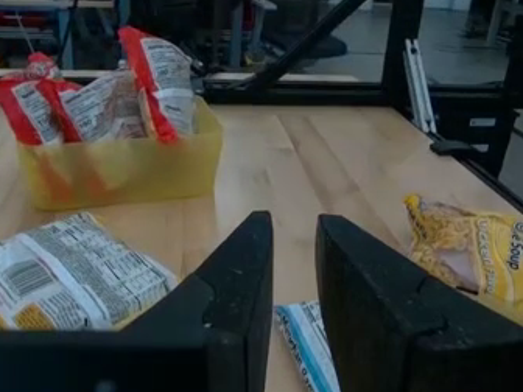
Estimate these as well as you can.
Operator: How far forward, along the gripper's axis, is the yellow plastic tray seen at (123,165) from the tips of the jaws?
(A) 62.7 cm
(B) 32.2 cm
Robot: (B) 32.2 cm
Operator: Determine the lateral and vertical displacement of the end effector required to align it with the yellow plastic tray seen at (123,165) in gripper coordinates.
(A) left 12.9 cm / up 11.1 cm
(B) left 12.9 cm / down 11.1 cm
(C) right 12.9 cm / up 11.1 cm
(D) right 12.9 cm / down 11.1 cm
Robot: (B) left 12.9 cm / down 11.1 cm
